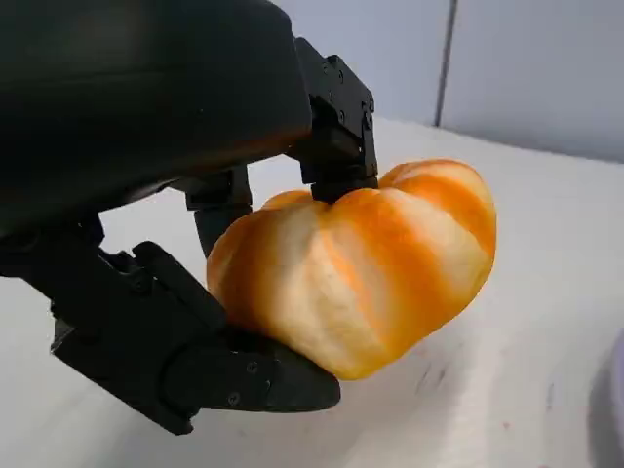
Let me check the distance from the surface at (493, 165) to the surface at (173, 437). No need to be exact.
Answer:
13 in.
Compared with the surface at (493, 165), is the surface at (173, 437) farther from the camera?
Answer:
No.
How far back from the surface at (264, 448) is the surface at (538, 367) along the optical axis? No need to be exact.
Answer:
1 in.
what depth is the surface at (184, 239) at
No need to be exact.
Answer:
11 in.
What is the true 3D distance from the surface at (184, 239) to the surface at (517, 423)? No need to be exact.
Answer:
9 in.
